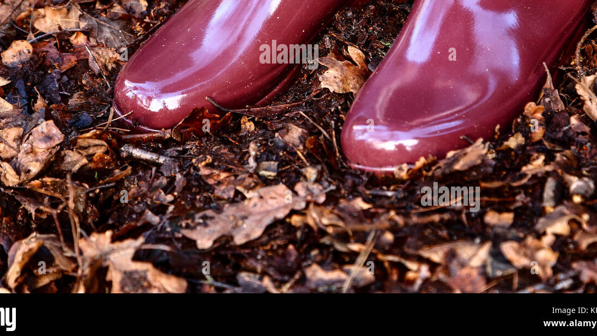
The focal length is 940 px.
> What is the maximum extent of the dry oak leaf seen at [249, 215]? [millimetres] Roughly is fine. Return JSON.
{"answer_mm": 88}
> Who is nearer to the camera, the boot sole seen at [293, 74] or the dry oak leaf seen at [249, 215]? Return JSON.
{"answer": "dry oak leaf"}
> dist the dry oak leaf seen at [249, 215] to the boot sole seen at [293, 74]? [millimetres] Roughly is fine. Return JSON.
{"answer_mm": 136}
